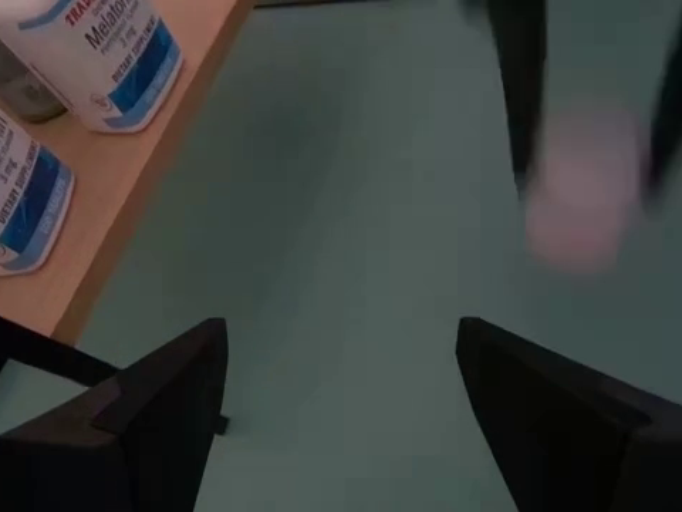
For this image, determine the depth of the point at 428,71.
(A) 36.5 cm
(B) 76.3 cm
(A)
If you measured straight from the point at 273,259 to the point at 240,258 with a ruler, what would you get?
(A) 2.6 cm
(B) 1.5 cm
(A)
Which is closest to the camera between the point at 273,259 and the point at 486,290?
(A) the point at 273,259
(B) the point at 486,290
(B)
Straight-line distance, the point at 264,317 to the point at 345,384?
(A) 4.0 cm
(B) 12.3 cm
(C) 21.4 cm
(D) 7.0 cm
(D)
Quick sanity check: the point at 264,317 more than 50 cm out from the camera?
(A) No
(B) Yes
(A)
Does the point at 125,272 sit beyond the 15 cm mark from the camera?
(A) No
(B) Yes
(B)
Need depth of the point at 345,384 from the camera.
(A) 12.6 cm
(B) 26.4 cm
(B)
